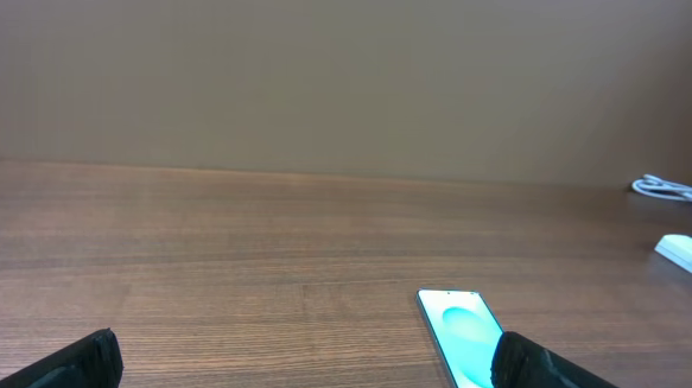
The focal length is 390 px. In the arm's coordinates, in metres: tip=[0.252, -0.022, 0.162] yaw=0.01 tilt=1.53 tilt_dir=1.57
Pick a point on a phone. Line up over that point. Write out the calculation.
Phone: at (461, 320)
Going straight down, the gripper lands: below the image
Error right in the image: about 0.163 m
Error up in the image: about 0.203 m
Image right, in the arm's axes = (cos(yaw), sin(yaw)) = (cos(0.01), sin(0.01)) = (1.000, 0.010)
Image up, in the arm's axes = (-sin(yaw), cos(yaw)) = (-0.010, 1.000)
Move = error right * image right + error up * image up = 0.163 * (1.000, 0.010) + 0.203 * (-0.010, 1.000) = (0.161, 0.205) m
Goal = tip + move = (0.252, -0.022) + (0.161, 0.205) = (0.413, 0.183) m
Length of the move = sqrt(0.161^2 + 0.205^2) = 0.261 m
Already lined up (within 0.02 m)? 0.261 >= 0.02, so no
